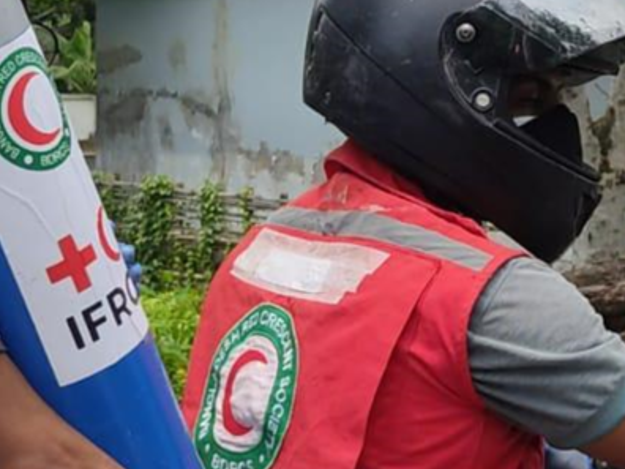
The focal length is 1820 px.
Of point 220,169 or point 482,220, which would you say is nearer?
point 482,220

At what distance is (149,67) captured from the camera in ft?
62.6

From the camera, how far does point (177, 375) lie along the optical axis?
7.87m

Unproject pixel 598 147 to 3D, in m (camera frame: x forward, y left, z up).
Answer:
(7.65, -1.21, 0.37)

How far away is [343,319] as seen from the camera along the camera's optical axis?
2256 millimetres

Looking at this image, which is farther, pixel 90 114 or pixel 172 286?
pixel 90 114

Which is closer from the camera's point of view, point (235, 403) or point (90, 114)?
point (235, 403)

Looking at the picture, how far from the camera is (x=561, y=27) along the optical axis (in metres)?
2.32

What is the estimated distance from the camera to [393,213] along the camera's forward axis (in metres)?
2.36

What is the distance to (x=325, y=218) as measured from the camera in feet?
7.97

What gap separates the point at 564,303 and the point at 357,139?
44 centimetres

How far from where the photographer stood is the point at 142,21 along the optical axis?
63.2 feet

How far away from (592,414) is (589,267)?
217 inches

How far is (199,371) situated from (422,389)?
1.47 ft

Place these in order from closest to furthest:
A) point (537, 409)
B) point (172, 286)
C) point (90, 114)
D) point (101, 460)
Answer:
1. point (101, 460)
2. point (537, 409)
3. point (172, 286)
4. point (90, 114)

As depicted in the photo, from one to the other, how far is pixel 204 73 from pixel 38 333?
16.5 m

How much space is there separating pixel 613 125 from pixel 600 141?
0.09 m

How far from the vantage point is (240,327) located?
95.8 inches

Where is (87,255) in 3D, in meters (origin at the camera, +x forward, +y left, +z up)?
(1.76, 0.22, -0.02)

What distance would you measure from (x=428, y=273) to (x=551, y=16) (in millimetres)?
387

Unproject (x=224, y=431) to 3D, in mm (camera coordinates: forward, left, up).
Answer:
(2398, 115, -259)

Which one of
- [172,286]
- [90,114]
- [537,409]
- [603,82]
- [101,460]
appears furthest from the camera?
[90,114]

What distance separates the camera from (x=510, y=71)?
237cm
